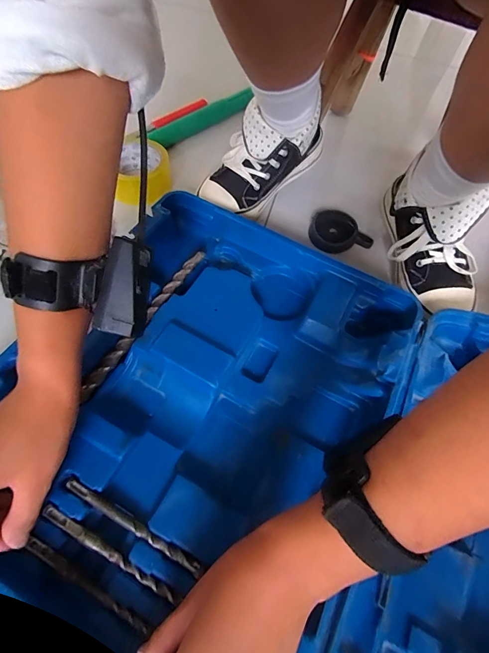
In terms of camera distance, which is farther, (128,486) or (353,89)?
(353,89)

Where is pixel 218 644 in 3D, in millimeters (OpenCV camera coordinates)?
(-15, 185, 193)

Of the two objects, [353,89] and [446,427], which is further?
[353,89]

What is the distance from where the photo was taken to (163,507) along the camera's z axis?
0.970ft

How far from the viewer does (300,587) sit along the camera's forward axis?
204mm

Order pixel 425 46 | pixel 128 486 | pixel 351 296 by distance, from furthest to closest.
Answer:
pixel 425 46
pixel 351 296
pixel 128 486

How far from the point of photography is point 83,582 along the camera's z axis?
0.259m

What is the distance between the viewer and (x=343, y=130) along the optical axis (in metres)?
0.697

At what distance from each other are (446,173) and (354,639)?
0.425 metres

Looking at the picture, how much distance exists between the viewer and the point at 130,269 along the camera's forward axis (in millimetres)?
235

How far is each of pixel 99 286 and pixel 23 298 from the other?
4.8 centimetres

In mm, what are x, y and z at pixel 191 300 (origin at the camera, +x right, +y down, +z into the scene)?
(-63, -31, 393)

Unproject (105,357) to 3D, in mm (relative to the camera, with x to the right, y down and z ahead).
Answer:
(-149, 33, 355)

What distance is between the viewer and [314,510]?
0.201 m

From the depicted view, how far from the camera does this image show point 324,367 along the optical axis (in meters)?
0.390

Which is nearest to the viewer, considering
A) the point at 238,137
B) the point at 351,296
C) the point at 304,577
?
the point at 304,577

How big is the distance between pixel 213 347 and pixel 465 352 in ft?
0.986

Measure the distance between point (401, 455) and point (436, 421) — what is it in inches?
0.98

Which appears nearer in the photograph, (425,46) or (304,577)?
(304,577)

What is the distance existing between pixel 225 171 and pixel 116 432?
0.381m

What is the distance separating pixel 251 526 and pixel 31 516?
180 millimetres

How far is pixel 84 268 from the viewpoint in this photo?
235 mm

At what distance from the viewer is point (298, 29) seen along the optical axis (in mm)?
249
